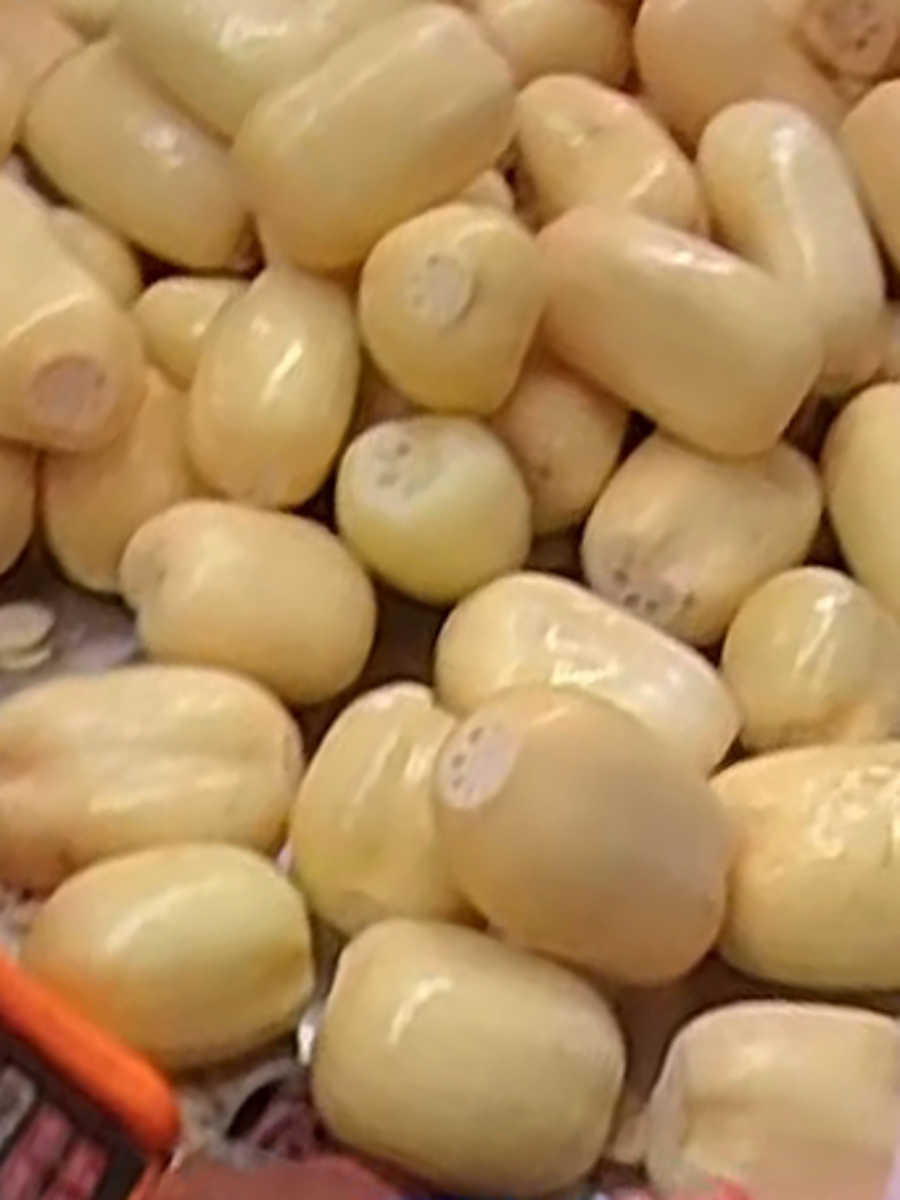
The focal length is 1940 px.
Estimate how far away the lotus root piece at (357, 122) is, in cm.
79.4
